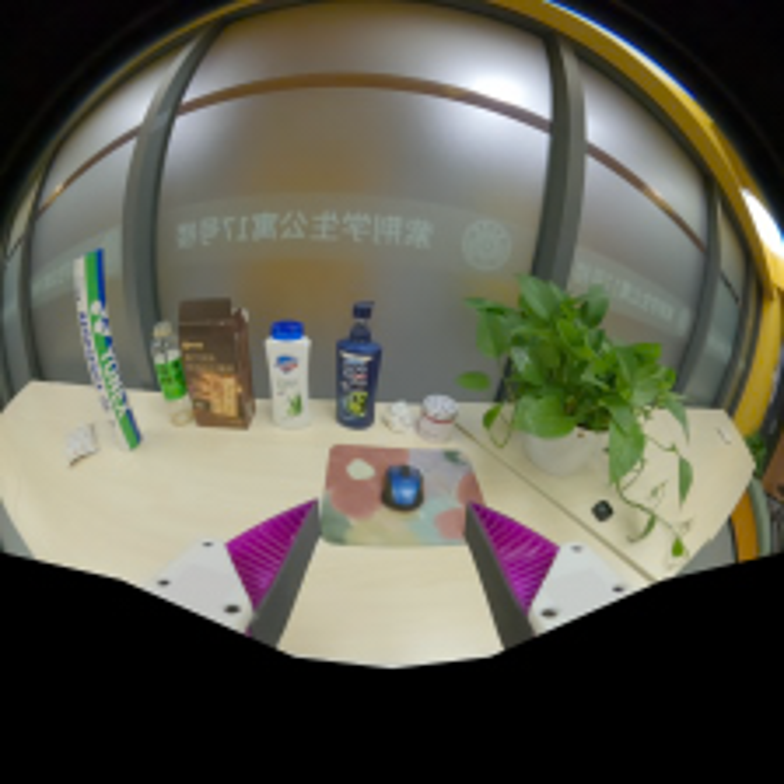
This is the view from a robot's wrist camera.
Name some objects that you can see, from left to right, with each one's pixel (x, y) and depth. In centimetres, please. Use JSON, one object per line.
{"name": "small white object", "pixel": [204, 582], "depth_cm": 6.8}
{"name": "brown box", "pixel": [215, 348], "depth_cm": 45.1}
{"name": "white bottle", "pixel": [288, 348], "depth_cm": 48.8}
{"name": "colorful mouse pad", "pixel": [351, 512], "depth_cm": 42.2}
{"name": "dark blue pump bottle", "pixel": [358, 358], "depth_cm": 51.6}
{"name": "small white object", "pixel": [358, 470], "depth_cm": 49.8}
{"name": "small white object", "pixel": [397, 418], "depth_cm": 60.2}
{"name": "blue computer mouse", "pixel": [404, 484], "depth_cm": 43.6}
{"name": "small white object", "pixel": [439, 414], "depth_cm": 55.7}
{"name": "green potted plant", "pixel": [565, 379], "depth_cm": 44.4}
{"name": "small white object", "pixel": [579, 582], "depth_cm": 6.9}
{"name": "small black square object", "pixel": [600, 509], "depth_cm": 43.4}

